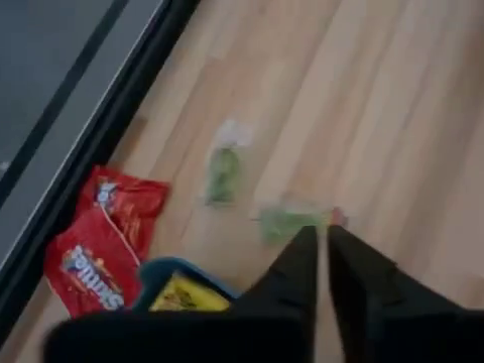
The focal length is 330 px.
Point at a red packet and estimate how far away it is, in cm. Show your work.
Pixel: (104, 242)
Edge pixels: (57, 294), (127, 245)
Size in the image = √((127 - 57)² + (294 - 245)²) = 85 px
Actual size ≈ 6.9 cm
Depth = focal length · actual size / size in the image = 330 · 6.9 / 85 = 26.8 cm
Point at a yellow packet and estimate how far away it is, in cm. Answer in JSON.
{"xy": [190, 295], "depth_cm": 20.9}
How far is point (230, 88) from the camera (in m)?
0.288
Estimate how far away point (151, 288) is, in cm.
23.1
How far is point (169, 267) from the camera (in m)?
0.224
